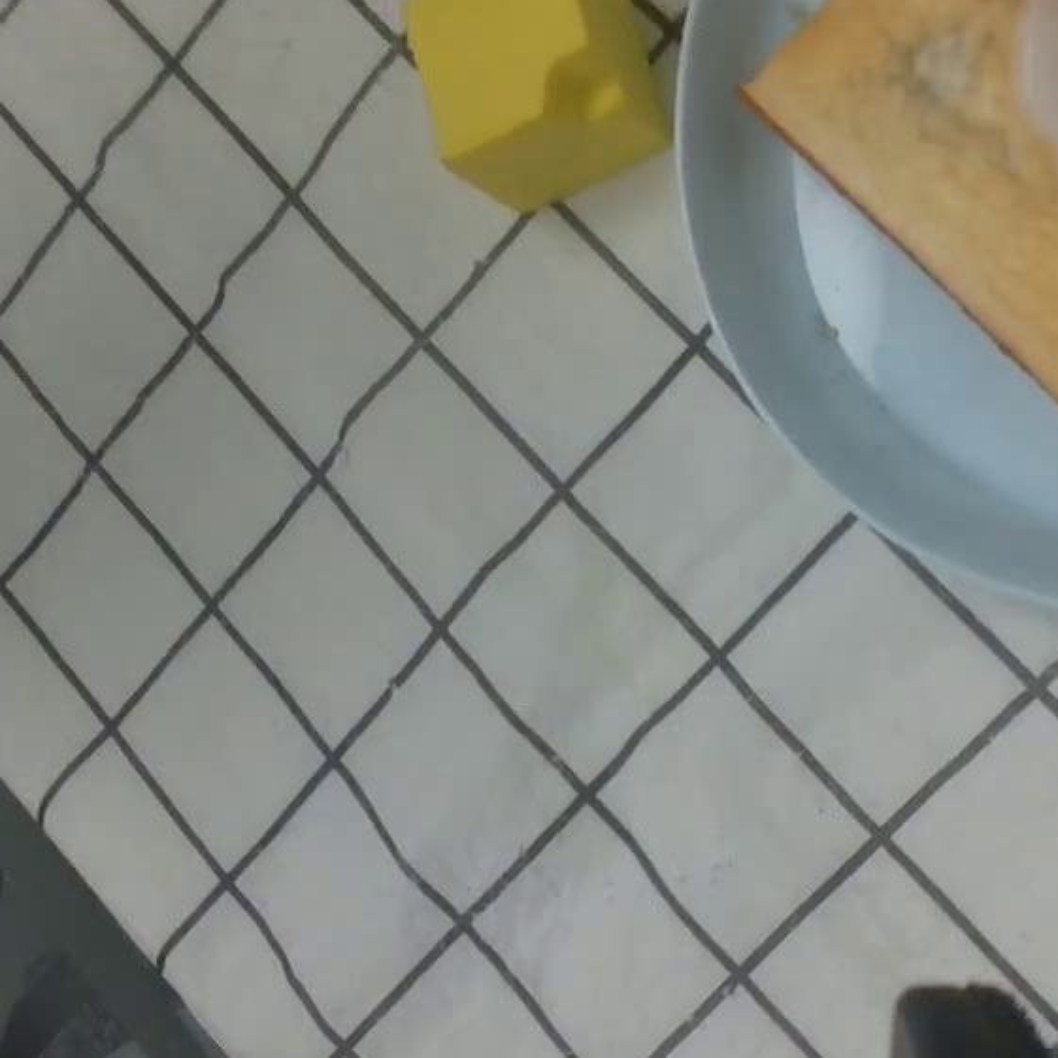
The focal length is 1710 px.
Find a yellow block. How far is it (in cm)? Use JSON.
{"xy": [534, 55], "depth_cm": 32.2}
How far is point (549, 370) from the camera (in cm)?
35.7
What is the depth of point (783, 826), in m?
0.332
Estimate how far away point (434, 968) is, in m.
0.364
